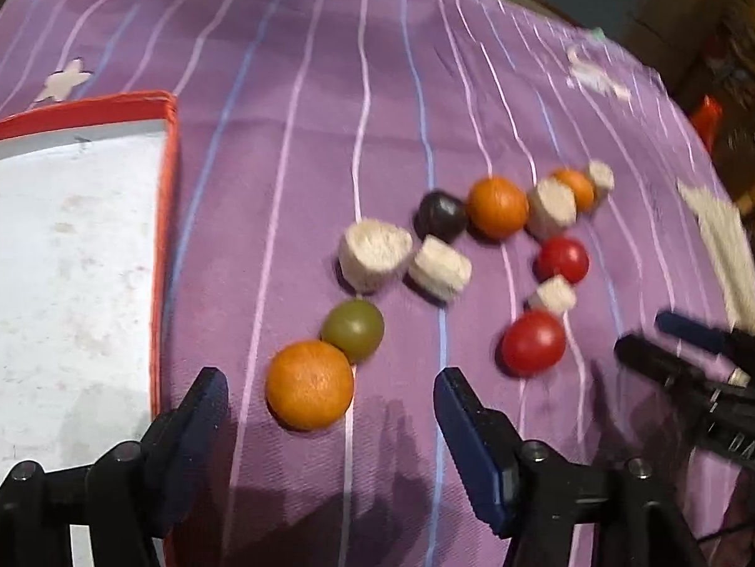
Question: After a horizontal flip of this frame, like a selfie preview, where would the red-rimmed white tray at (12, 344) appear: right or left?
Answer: right

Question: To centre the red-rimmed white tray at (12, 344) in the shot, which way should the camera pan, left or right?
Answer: left

